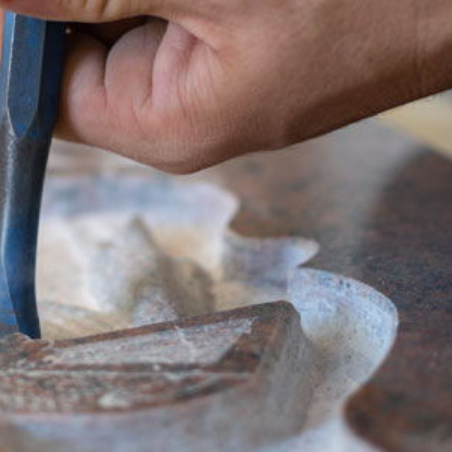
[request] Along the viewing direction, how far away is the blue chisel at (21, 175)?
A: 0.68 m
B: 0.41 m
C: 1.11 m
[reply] B: 0.41 m
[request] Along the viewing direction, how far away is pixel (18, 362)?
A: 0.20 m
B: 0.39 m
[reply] B: 0.39 m
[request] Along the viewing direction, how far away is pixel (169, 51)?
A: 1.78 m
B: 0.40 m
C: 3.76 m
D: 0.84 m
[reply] B: 0.40 m
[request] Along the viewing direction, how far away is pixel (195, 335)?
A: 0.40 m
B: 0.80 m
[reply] A: 0.40 m
